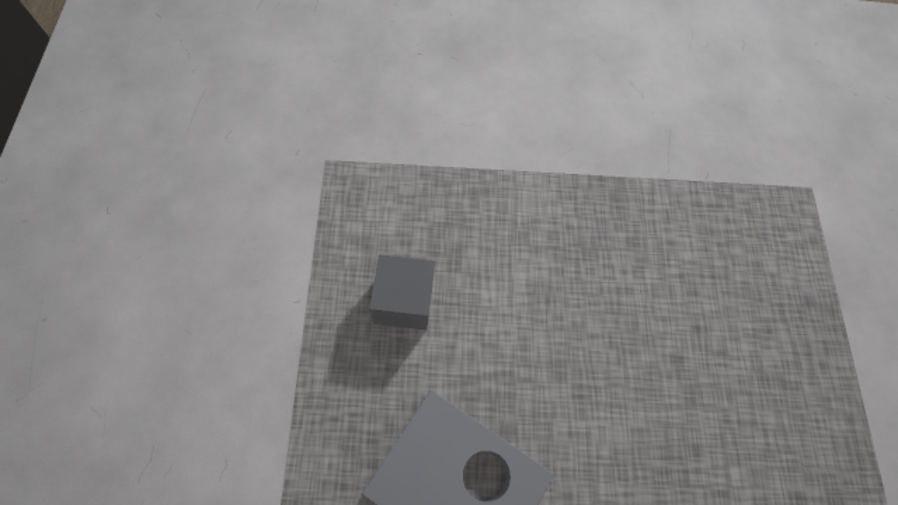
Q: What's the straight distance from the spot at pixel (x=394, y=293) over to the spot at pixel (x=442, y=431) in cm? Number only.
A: 8.0
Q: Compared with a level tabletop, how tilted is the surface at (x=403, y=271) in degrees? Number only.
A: 0
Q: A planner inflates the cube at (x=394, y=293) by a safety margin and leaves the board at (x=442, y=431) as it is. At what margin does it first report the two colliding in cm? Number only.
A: 3.8
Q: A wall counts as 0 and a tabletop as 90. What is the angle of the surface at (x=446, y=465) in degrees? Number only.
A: 90
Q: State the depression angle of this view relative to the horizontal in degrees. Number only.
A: 68
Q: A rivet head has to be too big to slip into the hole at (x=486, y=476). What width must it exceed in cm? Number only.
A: 2.6
